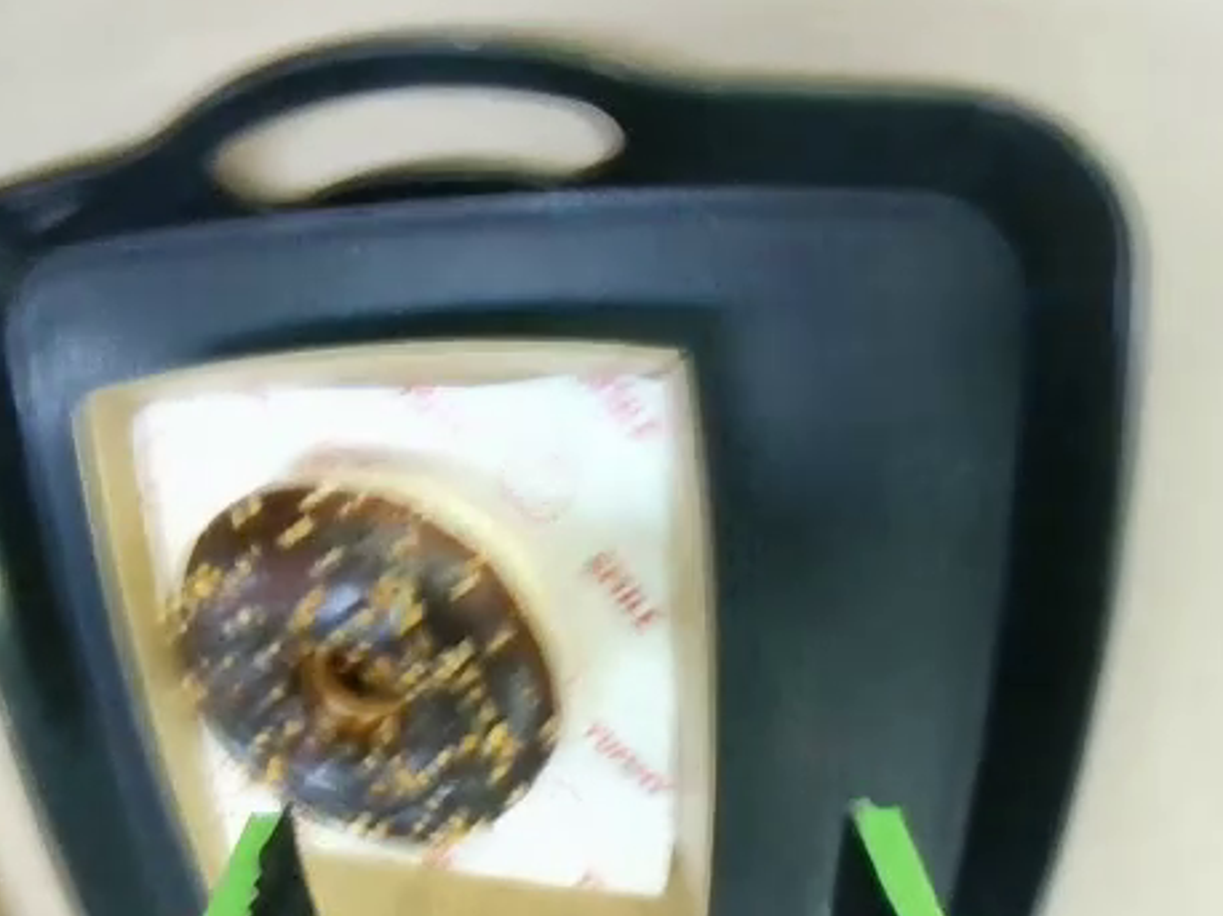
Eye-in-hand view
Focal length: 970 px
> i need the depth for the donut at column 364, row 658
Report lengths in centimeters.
Approximately 20.2 cm.
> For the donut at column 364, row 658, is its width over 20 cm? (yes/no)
no
